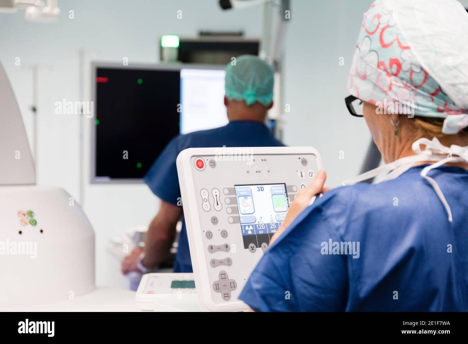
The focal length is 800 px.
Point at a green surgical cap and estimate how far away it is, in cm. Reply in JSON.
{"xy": [250, 80], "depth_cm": 313.5}
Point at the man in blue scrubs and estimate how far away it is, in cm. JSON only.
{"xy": [234, 134], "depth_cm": 302.9}
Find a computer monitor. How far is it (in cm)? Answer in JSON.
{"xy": [148, 113], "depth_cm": 333.6}
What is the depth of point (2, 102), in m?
2.292
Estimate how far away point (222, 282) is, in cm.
198.1
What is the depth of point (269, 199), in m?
2.072
